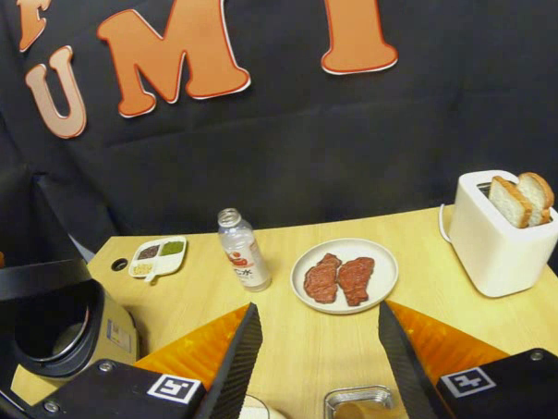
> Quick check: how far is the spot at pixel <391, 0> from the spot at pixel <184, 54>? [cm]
Going straight from the spot at pixel <391, 0> to the spot at pixel <184, 54> covers 45.4 centimetres.
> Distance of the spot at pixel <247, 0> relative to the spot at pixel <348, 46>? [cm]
Measured point to point, the spot at pixel <348, 46> and the spot at pixel <247, 0> are 23.9 centimetres apart.
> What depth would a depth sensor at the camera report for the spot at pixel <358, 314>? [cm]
Along the camera's viewing axis, the spot at pixel <358, 314> is 45.3 centimetres out.
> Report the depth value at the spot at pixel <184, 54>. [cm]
The depth at the spot at pixel <184, 54> is 53.5 centimetres.
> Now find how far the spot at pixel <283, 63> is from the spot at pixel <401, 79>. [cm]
Measured point to point, the spot at pixel <401, 79> and the spot at pixel <283, 63> are 25.2 centimetres apart.
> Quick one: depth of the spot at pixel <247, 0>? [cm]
The distance from the camera to the spot at pixel <247, 0> is 45.3 centimetres.
